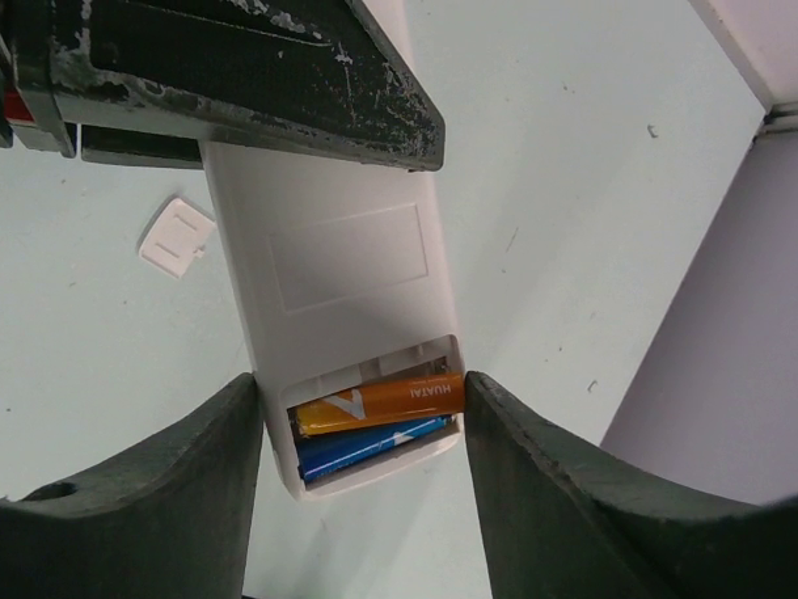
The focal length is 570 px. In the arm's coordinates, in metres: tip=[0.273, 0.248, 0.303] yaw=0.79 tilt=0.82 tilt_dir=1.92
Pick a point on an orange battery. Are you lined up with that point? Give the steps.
Orange battery: pixel (374, 405)
Where the gripper would land, going straight down: (363, 381)
Offset right in the image ≈ -0.003 m
Offset up in the image ≈ -0.003 m
Image right, in the arm's axes = (cos(yaw), sin(yaw)) = (cos(0.79), sin(0.79)) = (0.704, 0.710)
Image up, in the arm's axes = (-sin(yaw), cos(yaw)) = (-0.710, 0.704)
Move = offset right × image right + offset up × image up = -0.003 × (0.704, 0.710) + (-0.003) × (-0.710, 0.704) = (0.000, -0.004) m
Goal = tip + move = (0.273, 0.248) + (0.000, -0.004) = (0.273, 0.244) m
Distance to move = √(0.000² + (-0.004)²) = 0.004 m
Lined up (within 0.02 m)? 0.004 < 0.02, so yes
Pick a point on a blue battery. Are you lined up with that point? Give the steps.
Blue battery: pixel (334, 451)
Where the gripper would land, going straight down: (363, 381)
Offset right in the image ≈ -0.012 m
Offset up in the image ≈ -0.013 m
Image right, in the arm's axes = (cos(yaw), sin(yaw)) = (cos(0.79), sin(0.79)) = (0.704, 0.710)
Image up, in the arm's axes = (-sin(yaw), cos(yaw)) = (-0.710, 0.704)
Move = offset right × image right + offset up × image up = -0.012 × (0.704, 0.710) + (-0.013) × (-0.710, 0.704) = (0.001, -0.018) m
Goal = tip + move = (0.273, 0.248) + (0.001, -0.018) = (0.274, 0.230) m
Distance to move = √(0.001² + (-0.018)²) = 0.018 m
Lined up (within 0.02 m)? 0.018 < 0.02, so yes
